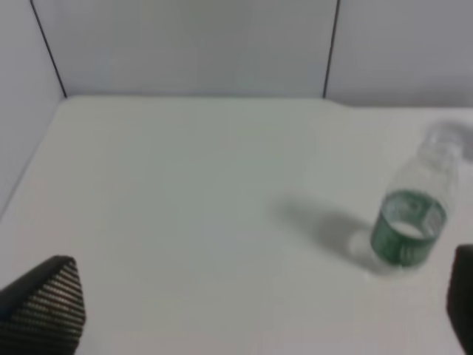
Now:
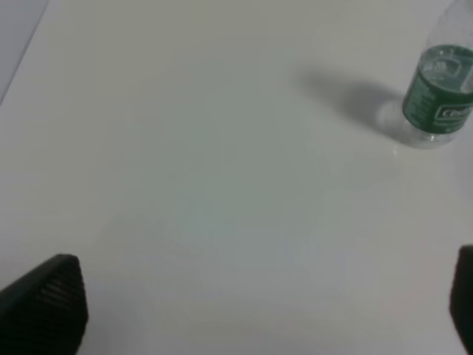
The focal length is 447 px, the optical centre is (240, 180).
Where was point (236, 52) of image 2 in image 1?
[213, 226]
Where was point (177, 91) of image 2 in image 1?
[155, 271]
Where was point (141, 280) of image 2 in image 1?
out of view
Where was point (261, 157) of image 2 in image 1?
[237, 344]
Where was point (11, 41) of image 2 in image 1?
out of view
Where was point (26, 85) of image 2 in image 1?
[8, 271]
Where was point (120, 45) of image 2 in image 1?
[102, 222]
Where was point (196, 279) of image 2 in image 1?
out of view
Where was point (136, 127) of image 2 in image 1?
[113, 315]
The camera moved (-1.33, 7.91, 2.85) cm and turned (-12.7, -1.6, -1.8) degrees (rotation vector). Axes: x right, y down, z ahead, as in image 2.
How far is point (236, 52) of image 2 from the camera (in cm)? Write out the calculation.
Match in image 1: (213, 226)
Lens distortion: small
Without the rotation = (213, 226) rotated by (12.7, 1.6, 1.8) degrees = (226, 126)
Parallax in y = 126 − 52 = 74 px
Pixels from centre = 126 − 180 = -54 px
Depth = (focal length × move down − pixels from centre × move ahead) ÷ parallax = (447 × 7.91 − (-54) × 2.85) ÷ 74 = (3535.77 − (-153.9)) ÷ 74 = 3689.67 ÷ 74 = 49.9 cm
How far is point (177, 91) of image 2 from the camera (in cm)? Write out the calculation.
Match in image 1: (155, 271)
Lens distortion: small
Without the rotation = (155, 271) rotated by (12.7, 1.6, 1.8) degrees = (168, 168)
Parallax in y = 168 − 91 = 77 px
Pixels from centre = 168 − 180 = -12 px
Depth = (focal length × move down − pixels from centre × move ahead) ÷ parallax = (447 × 7.91 − (-12) × 2.85) ÷ 77 = (3535.77 − (-34.2)) ÷ 77 = 3569.97 ÷ 77 = 46.4 cm
